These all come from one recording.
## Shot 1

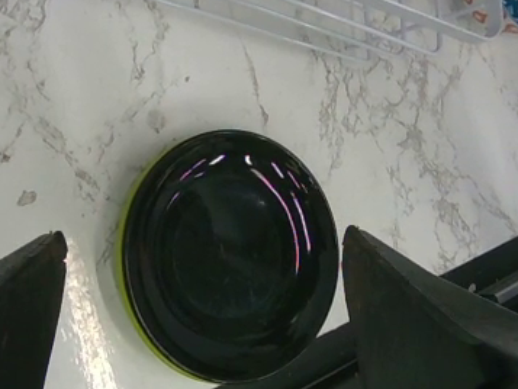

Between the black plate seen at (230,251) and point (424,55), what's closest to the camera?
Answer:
black plate seen at (230,251)
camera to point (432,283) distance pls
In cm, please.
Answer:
10.7
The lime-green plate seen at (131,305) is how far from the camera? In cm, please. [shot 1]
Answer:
30.3
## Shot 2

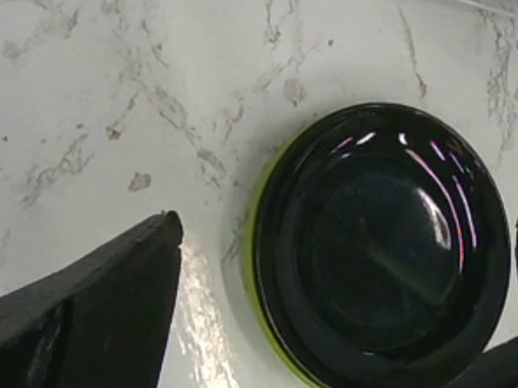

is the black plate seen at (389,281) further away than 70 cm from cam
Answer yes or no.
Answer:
No
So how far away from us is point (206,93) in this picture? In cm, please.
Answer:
34.0
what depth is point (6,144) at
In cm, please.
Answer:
30.4
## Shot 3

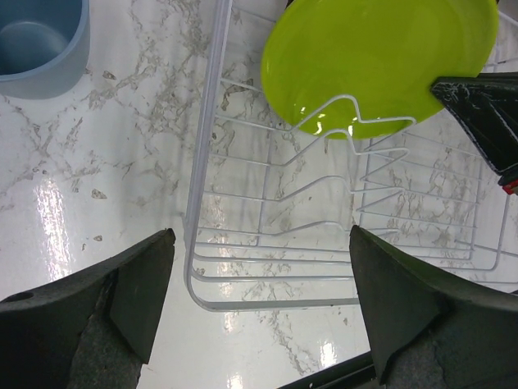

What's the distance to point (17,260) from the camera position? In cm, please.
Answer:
22.9
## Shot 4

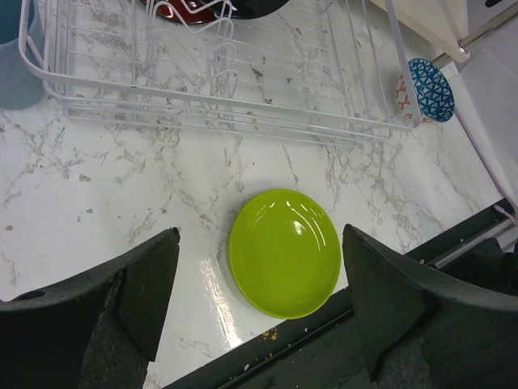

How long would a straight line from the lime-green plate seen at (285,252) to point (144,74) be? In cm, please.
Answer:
26.9
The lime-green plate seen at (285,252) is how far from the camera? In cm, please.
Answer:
38.4
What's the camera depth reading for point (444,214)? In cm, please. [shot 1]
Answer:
49.4
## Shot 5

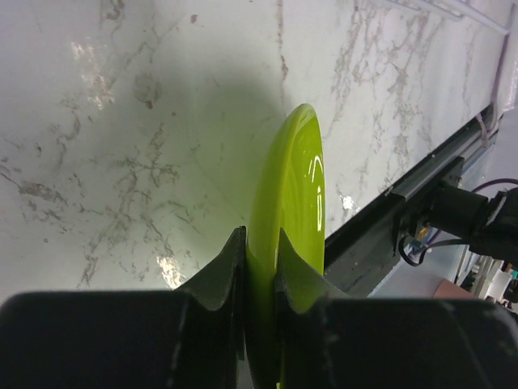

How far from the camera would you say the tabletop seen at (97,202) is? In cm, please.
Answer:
13.7
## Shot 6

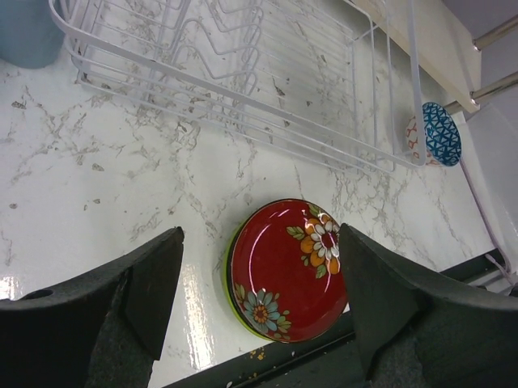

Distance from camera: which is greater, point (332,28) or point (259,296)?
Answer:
point (332,28)
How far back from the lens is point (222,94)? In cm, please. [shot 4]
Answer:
40.7
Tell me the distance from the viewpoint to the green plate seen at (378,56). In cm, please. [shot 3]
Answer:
22.3
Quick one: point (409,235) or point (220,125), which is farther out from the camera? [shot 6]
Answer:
point (409,235)
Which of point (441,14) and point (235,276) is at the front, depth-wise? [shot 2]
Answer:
point (235,276)
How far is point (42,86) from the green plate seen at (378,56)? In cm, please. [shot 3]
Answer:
20.9
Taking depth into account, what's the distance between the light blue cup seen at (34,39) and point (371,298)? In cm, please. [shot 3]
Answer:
26.5
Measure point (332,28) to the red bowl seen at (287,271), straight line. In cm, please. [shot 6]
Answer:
42.9
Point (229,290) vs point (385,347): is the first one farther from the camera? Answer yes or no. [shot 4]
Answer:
Yes
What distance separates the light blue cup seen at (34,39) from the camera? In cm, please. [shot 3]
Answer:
22.2
